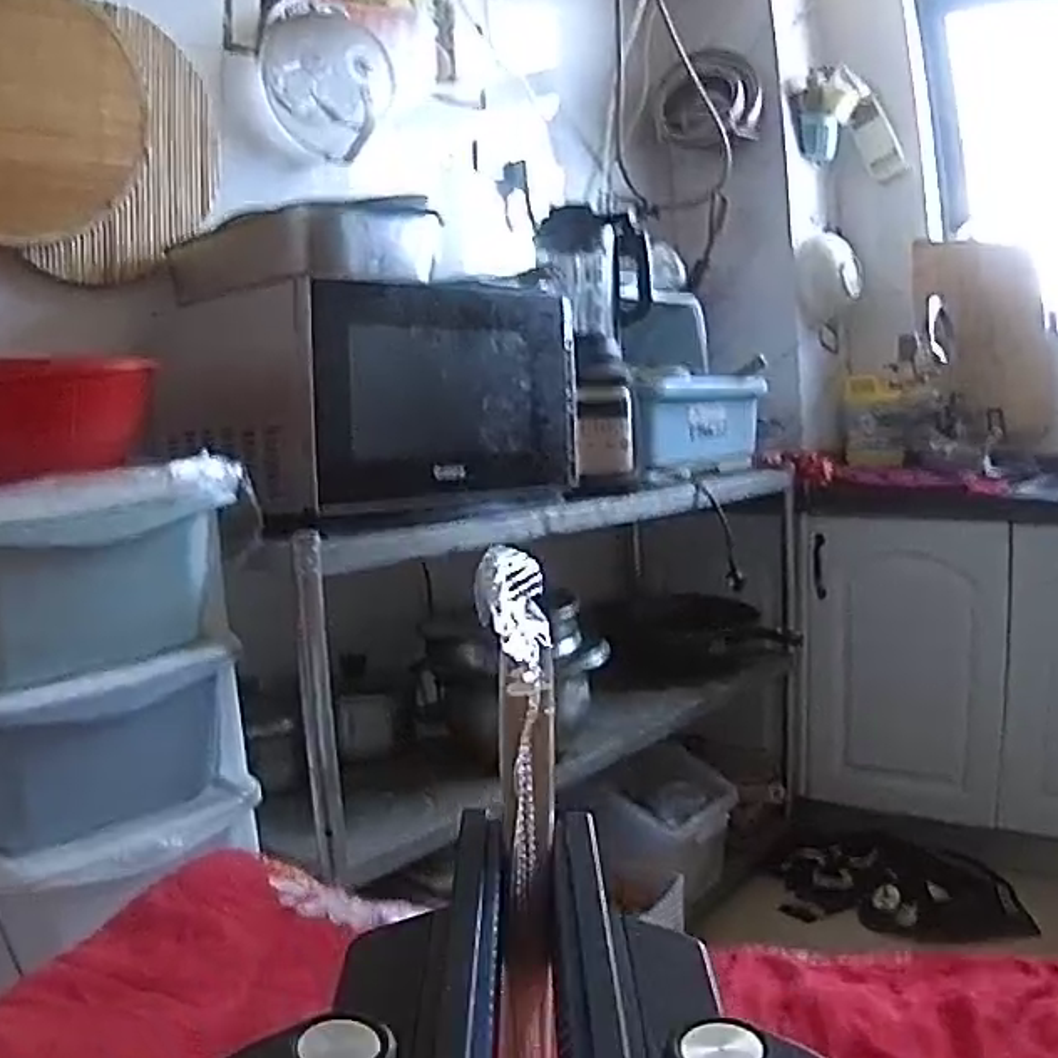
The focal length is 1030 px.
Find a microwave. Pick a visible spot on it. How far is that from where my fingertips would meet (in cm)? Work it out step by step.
Where the fingertips would meet: at (531, 877), depth ≈ 12.9 cm
Microwave: at (360, 394), depth ≈ 110.2 cm
Forward = object depth - fingertip depth = 110.2 - 12.9 = 97.3 cm
Right of the fingertips ≈ -17.9 cm
Down from the fingertips ≈ -25.4 cm
Distance = √(forward² + right² + down²) = √(97.3² + (-17.9)² + (-25.4)²) = 102.1 cm
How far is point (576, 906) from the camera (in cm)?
10.2
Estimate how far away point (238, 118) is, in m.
1.354
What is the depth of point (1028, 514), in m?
1.670
